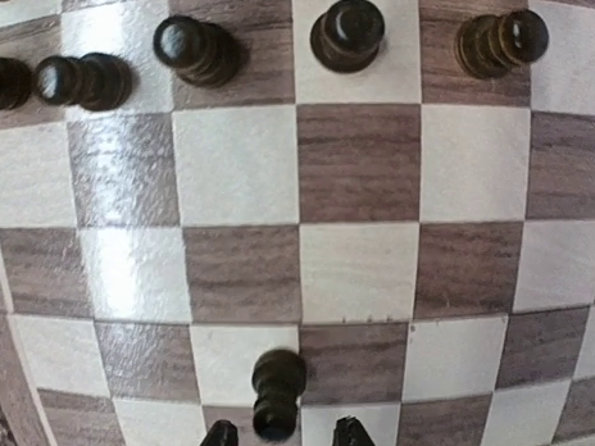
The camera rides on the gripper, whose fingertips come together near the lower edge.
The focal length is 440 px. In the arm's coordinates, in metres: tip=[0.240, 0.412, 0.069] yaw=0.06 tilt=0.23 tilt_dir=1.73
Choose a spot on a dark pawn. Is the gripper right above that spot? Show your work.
Dark pawn: pixel (92, 81)
Spot straight below the gripper: (286, 420)
Error right in the picture ≈ -0.042 m
Error up in the picture ≈ 0.082 m
Picture right, in the arm's axes = (cos(yaw), sin(yaw)) = (cos(0.06), sin(0.06)) = (0.998, 0.060)
Picture up, in the arm's axes = (-sin(yaw), cos(yaw)) = (-0.060, 0.998)
Move = error right * picture right + error up * picture up = -0.042 * (0.998, 0.060) + 0.082 * (-0.060, 0.998) = (-0.047, 0.079) m
Target = tip + move = (0.240, 0.412) + (-0.047, 0.079) = (0.193, 0.491) m
Length of the move = sqrt((-0.047)^2 + 0.079^2) = 0.092 m
Lined up (within 0.02 m)? 0.092 >= 0.02, so no
